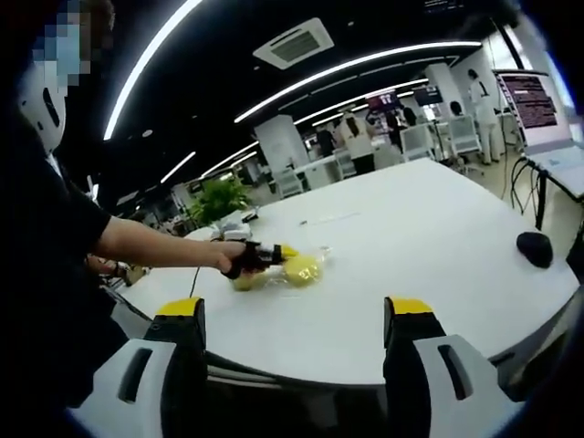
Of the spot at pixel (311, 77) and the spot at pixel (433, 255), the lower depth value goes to the spot at pixel (433, 255).
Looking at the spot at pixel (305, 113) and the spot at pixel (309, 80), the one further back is the spot at pixel (305, 113).
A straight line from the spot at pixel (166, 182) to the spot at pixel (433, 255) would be 6.2 m long.
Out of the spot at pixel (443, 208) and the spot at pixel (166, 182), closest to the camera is the spot at pixel (443, 208).
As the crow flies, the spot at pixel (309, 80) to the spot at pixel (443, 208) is 4.2 m.
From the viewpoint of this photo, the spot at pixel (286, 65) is 2.3 m away.
